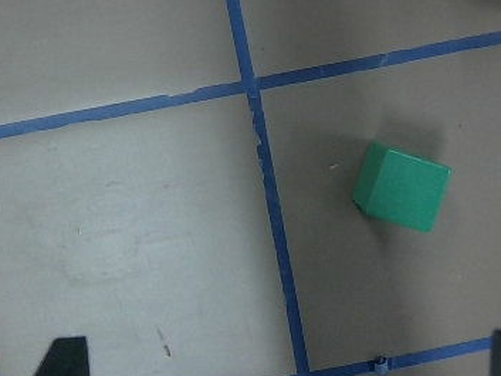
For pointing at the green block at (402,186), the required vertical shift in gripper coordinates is down.
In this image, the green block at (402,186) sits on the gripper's right.
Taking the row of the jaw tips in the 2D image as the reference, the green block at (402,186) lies above it.
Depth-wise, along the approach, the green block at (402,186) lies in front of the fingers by 11.8 inches.
